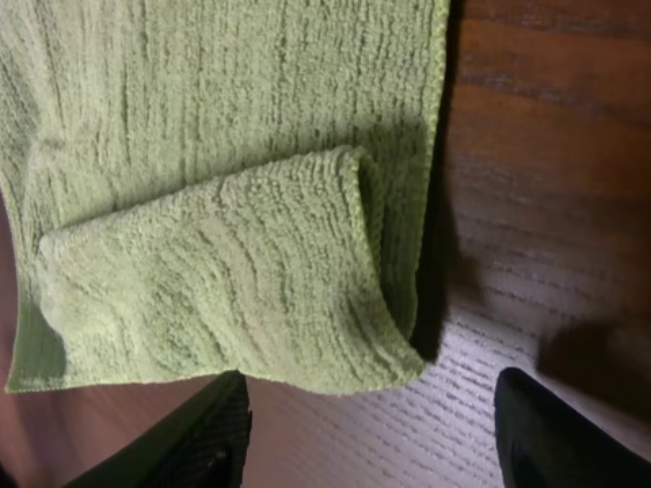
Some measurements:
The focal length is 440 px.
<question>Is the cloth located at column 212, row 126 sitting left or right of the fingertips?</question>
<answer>Easy: left.</answer>
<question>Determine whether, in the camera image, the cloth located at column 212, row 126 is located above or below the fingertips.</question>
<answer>The cloth located at column 212, row 126 appears above the fingertips in the camera image.</answer>
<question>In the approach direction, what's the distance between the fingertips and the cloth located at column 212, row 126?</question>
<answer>9.0 centimetres forward.</answer>
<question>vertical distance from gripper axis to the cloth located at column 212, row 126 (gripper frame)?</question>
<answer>You need 4.3 centimetres up.</answer>
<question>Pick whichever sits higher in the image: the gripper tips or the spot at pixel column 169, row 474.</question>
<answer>In the image, the gripper tips appear higher than the spot at pixel column 169, row 474.</answer>
